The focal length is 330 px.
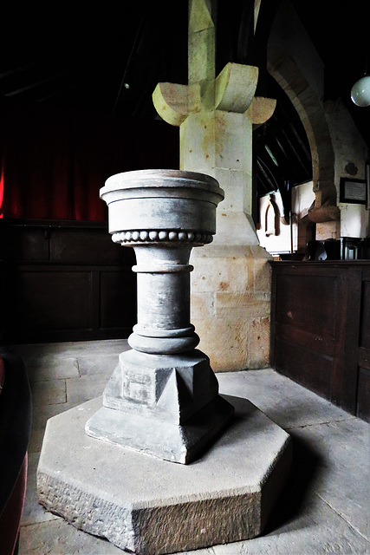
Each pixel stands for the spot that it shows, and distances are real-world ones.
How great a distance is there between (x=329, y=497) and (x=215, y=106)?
2.39m

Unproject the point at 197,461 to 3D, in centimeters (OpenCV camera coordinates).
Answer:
(4, 57, 103)

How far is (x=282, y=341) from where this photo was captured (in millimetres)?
2348

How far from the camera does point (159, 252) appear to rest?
119 centimetres

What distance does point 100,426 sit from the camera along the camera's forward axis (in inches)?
45.3

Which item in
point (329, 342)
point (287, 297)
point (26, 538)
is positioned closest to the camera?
point (26, 538)

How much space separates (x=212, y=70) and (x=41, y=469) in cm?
262

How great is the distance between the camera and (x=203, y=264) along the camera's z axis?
89.8 inches

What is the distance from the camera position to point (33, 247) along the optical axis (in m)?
3.49

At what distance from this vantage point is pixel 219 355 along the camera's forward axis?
2.32 metres

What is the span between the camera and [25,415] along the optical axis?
1.53 feet

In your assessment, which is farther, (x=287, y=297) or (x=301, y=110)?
(x=301, y=110)

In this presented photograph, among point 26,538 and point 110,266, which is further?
point 110,266

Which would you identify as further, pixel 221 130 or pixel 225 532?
pixel 221 130

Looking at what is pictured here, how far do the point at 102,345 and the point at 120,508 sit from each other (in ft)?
8.27

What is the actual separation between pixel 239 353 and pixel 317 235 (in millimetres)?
7196

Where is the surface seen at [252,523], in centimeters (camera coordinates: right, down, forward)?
(19, 69, 93)

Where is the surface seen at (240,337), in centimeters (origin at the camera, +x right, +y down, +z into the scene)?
(40, 43, 238)

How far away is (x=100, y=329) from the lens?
359 centimetres

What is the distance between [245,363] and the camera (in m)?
2.40

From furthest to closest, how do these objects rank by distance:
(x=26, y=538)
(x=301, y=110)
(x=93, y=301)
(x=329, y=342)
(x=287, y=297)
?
(x=301, y=110) → (x=93, y=301) → (x=287, y=297) → (x=329, y=342) → (x=26, y=538)

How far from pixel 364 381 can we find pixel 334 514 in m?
0.83

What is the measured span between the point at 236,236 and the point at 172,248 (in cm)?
129
